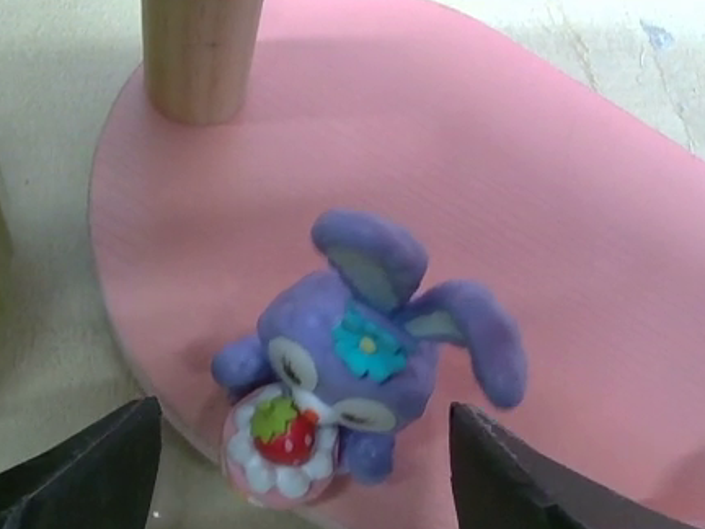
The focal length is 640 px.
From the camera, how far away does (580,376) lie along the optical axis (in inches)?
7.30

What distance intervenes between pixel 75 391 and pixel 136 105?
82 millimetres

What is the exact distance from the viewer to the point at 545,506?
83 mm

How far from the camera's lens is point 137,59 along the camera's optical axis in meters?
0.223

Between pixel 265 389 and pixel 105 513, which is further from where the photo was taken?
pixel 265 389

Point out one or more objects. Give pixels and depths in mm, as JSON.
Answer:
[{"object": "bunny", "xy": [369, 355], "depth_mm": 111}, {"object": "shelf", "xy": [589, 286], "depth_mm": 200}]

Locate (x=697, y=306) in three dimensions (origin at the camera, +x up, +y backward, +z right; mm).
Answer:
(-14, -209, 113)

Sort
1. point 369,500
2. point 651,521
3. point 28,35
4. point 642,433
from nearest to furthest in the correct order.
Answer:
point 651,521
point 369,500
point 642,433
point 28,35

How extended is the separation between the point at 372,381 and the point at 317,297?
0.018m

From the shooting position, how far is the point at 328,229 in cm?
8.7

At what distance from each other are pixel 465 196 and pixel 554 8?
0.146m

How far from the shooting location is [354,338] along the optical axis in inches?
4.37

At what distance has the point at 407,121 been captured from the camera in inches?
8.13

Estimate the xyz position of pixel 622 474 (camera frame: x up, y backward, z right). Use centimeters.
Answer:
(-5.9, -17.6, 7.6)

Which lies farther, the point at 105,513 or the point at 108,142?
the point at 108,142

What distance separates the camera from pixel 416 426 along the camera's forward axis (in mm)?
166

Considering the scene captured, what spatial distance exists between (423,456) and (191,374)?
6.3 cm

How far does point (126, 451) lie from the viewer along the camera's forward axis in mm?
116
